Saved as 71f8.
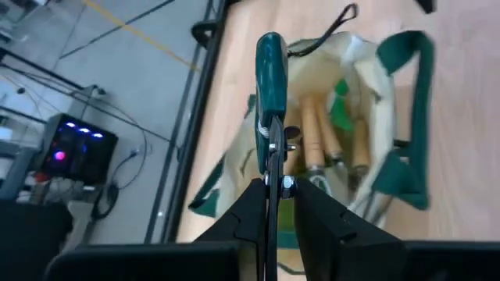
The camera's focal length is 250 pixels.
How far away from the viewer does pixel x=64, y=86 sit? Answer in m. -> 2.90
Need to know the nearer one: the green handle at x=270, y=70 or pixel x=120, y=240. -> green handle at x=270, y=70
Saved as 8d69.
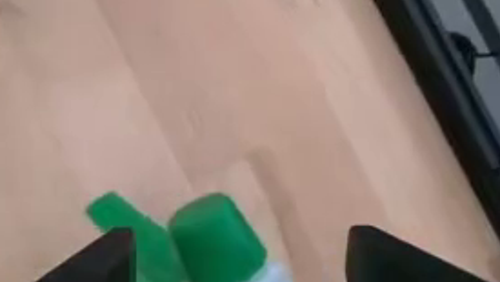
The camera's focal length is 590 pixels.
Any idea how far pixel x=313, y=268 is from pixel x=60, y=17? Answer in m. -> 0.18
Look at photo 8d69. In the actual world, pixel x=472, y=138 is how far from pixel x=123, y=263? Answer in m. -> 0.30
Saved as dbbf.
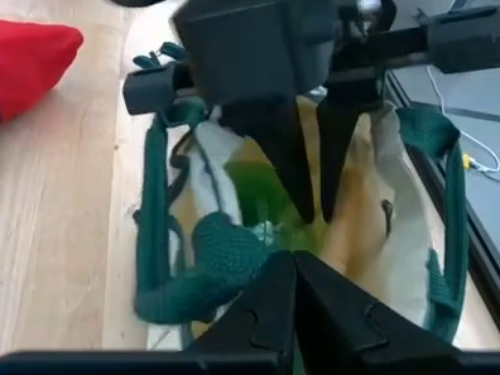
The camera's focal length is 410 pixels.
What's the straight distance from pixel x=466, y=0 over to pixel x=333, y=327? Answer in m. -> 3.15
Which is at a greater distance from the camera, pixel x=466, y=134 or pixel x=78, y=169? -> pixel x=466, y=134
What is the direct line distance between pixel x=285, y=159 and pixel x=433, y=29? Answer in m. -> 0.08
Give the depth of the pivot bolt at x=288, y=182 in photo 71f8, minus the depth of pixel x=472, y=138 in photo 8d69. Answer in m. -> -0.25
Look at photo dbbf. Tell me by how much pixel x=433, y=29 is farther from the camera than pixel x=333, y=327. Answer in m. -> 0.10
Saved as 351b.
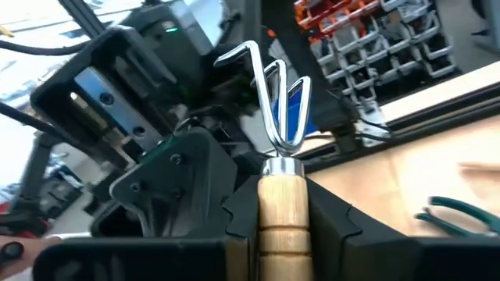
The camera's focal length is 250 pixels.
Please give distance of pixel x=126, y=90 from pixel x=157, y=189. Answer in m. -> 0.05
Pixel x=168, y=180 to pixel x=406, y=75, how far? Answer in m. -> 2.17
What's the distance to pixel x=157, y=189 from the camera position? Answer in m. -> 0.12
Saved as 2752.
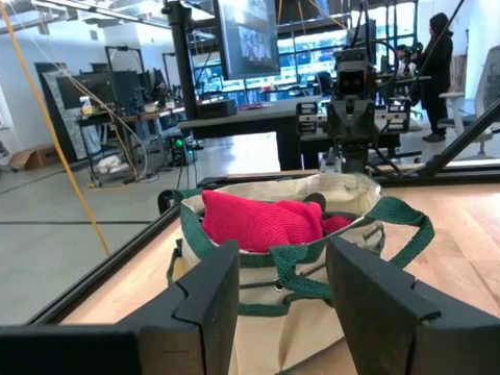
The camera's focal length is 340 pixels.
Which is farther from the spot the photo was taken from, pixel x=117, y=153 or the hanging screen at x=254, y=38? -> pixel x=117, y=153
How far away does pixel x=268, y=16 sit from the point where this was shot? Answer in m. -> 1.46
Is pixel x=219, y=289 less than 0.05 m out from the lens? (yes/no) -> no
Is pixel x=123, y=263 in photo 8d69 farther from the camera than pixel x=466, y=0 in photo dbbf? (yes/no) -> no
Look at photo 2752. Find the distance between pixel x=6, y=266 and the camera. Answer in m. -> 2.57
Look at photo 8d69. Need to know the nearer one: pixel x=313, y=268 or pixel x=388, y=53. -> pixel x=313, y=268
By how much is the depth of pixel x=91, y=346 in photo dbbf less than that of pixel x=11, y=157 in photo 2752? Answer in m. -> 5.42
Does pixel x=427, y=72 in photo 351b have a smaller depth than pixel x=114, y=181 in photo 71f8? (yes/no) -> yes
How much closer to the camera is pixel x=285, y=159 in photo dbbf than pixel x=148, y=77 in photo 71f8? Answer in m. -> 2.26
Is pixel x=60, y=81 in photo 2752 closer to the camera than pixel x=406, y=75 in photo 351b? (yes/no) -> no
